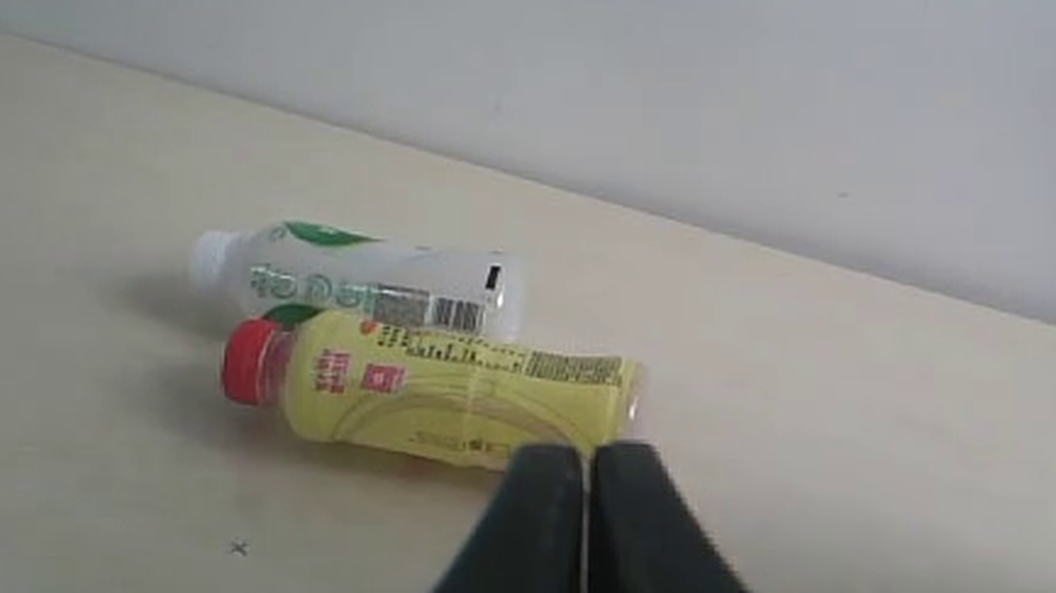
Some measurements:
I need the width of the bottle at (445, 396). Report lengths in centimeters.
5.7 cm
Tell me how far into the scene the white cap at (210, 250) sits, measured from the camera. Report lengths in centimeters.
64.5 cm
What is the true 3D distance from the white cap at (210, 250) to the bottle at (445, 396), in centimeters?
18.3 cm
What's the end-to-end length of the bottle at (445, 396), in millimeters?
191 mm
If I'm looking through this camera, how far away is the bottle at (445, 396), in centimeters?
53.9 cm
